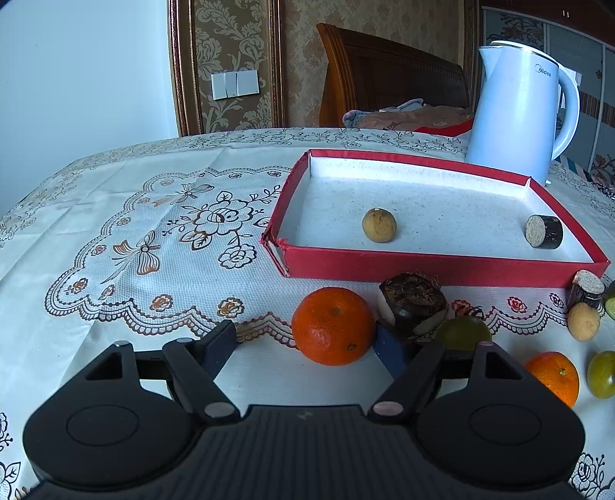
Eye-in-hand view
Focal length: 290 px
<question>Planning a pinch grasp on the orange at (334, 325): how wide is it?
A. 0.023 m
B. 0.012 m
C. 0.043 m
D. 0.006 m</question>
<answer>C.</answer>
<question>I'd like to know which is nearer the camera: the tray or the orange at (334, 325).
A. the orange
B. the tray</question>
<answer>A.</answer>
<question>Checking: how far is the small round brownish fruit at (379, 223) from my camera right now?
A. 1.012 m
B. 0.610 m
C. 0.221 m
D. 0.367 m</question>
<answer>C.</answer>
